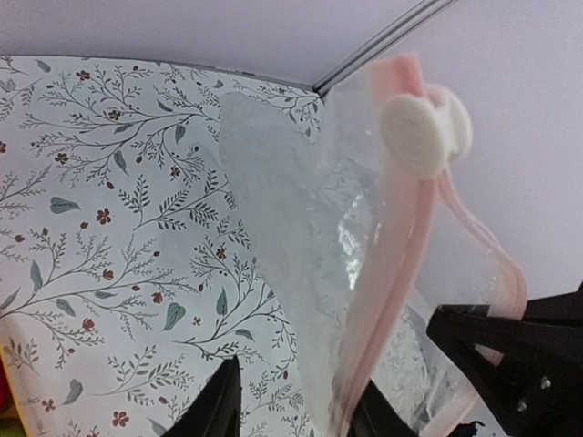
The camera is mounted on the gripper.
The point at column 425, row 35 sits 53 cm from the camera.
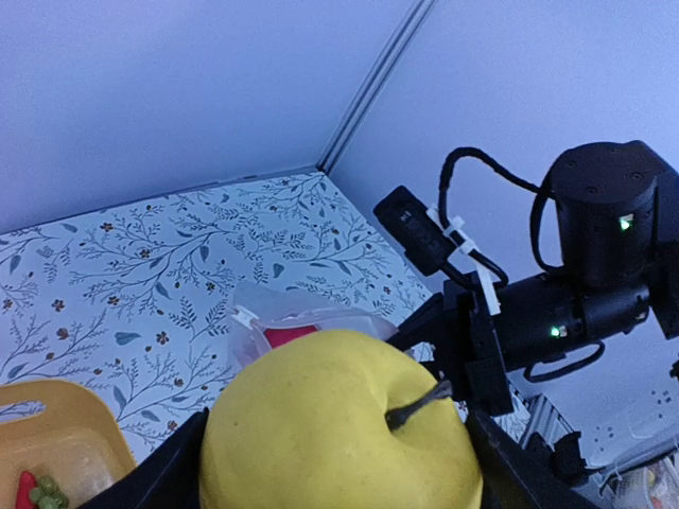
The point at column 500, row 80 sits 56 cm from the camera.
